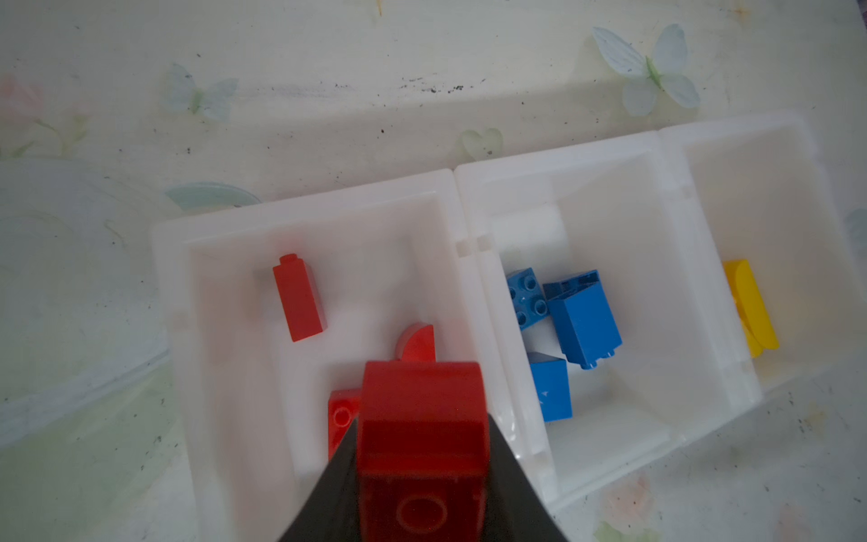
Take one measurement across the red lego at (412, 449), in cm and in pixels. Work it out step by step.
Actual size ≈ 3.1 cm
Edge pixels: (356, 449), (489, 449)
Apparent size = 489 − 356 = 133 px
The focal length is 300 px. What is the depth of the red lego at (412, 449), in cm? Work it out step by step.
Distance from the camera = focal length × actual size ÷ apparent size = 300 × 3.1 ÷ 133 = 7.0 cm
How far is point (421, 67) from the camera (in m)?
0.229
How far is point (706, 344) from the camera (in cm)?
15.2
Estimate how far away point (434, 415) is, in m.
0.071
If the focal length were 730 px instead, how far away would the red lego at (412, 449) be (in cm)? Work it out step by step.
Distance from the camera = focal length × actual size ÷ apparent size = 730 × 3.1 ÷ 133 = 17.0 cm
